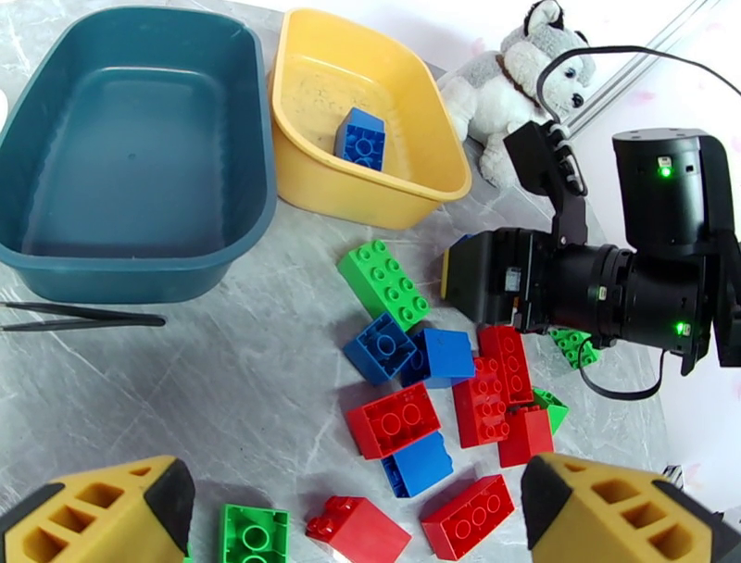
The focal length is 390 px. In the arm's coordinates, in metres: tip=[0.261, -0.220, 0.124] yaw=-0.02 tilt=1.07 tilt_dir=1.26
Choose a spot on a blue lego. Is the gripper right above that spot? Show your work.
Blue lego: pixel (382, 348)
Where the gripper would land: (256, 481)
Gap right in the picture ~ 0.070 m
Gap up in the picture ~ 0.086 m
Picture right, in the arm's axes = (cos(yaw), sin(yaw)) = (cos(-0.02), sin(-0.02)) = (1.000, -0.020)
Picture up, in the arm's axes = (-sin(yaw), cos(yaw)) = (0.020, 1.000)
Move = gap right * picture right + gap up * picture up = 0.070 * (1.000, -0.020) + 0.086 * (0.020, 1.000) = (0.072, 0.085) m
Goal = tip + move = (0.261, -0.220) + (0.072, 0.085) = (0.333, -0.135) m
Distance to move = sqrt(0.072**2 + 0.085**2) = 0.111 m
Lined up (within 0.02 m)? 0.111 >= 0.02, so no
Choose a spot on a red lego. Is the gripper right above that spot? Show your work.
Red lego: pixel (457, 529)
Where the gripper would land: (256, 481)
Gap right in the picture ~ 0.124 m
Gap up in the picture ~ -0.033 m
Picture right, in the arm's axes = (cos(yaw), sin(yaw)) = (cos(-0.02), sin(-0.02)) = (1.000, -0.020)
Picture up, in the arm's axes = (-sin(yaw), cos(yaw)) = (0.020, 1.000)
Move = gap right * picture right + gap up * picture up = 0.124 * (1.000, -0.020) + (-0.033) * (0.020, 1.000) = (0.123, -0.035) m
Goal = tip + move = (0.261, -0.220) + (0.123, -0.035) = (0.384, -0.255) m
Distance to move = sqrt(0.123**2 + (-0.035)**2) = 0.128 m
Lined up (within 0.02 m)? 0.128 >= 0.02, so no
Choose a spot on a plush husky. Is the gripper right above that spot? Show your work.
Plush husky: pixel (490, 96)
Where the gripper would land: (256, 481)
Gap right in the picture ~ 0.174 m
Gap up in the picture ~ 0.361 m
Picture right, in the arm's axes = (cos(yaw), sin(yaw)) = (cos(-0.02), sin(-0.02)) = (1.000, -0.020)
Picture up, in the arm's axes = (-sin(yaw), cos(yaw)) = (0.020, 1.000)
Move = gap right * picture right + gap up * picture up = 0.174 * (1.000, -0.020) + 0.361 * (0.020, 1.000) = (0.181, 0.358) m
Goal = tip + move = (0.261, -0.220) + (0.181, 0.358) = (0.442, 0.138) m
Distance to move = sqrt(0.181**2 + 0.358**2) = 0.401 m
Lined up (within 0.02 m)? 0.401 >= 0.02, so no
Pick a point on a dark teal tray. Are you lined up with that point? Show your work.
Dark teal tray: pixel (137, 167)
Where the gripper would land: (256, 481)
Gap right in the picture ~ -0.112 m
Gap up in the picture ~ 0.178 m
Picture right, in the arm's axes = (cos(yaw), sin(yaw)) = (cos(-0.02), sin(-0.02)) = (1.000, -0.020)
Picture up, in the arm's axes = (-sin(yaw), cos(yaw)) = (0.020, 1.000)
Move = gap right * picture right + gap up * picture up = -0.112 * (1.000, -0.020) + 0.178 * (0.020, 1.000) = (-0.108, 0.180) m
Goal = tip + move = (0.261, -0.220) + (-0.108, 0.180) = (0.153, -0.040) m
Distance to move = sqrt((-0.108)**2 + 0.180**2) = 0.210 m
Lined up (within 0.02 m)? 0.210 >= 0.02, so no
